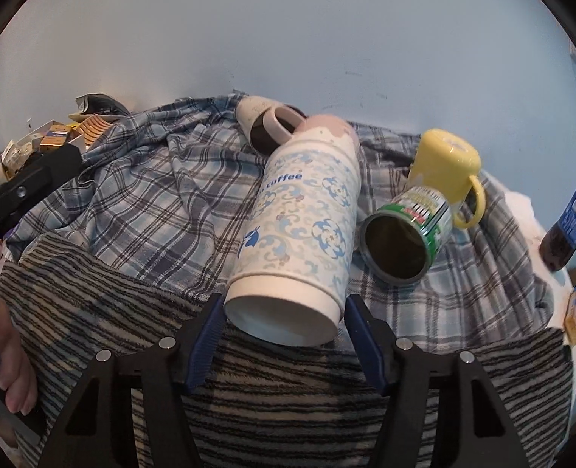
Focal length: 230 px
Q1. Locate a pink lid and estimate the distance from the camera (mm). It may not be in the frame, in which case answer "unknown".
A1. (x=333, y=124), 213 mm

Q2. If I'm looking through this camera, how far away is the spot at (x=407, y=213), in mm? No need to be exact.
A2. 149 mm

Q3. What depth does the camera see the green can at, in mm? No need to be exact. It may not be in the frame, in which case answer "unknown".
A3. 148 mm

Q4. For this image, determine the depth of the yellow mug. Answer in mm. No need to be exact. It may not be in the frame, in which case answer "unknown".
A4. 202 mm

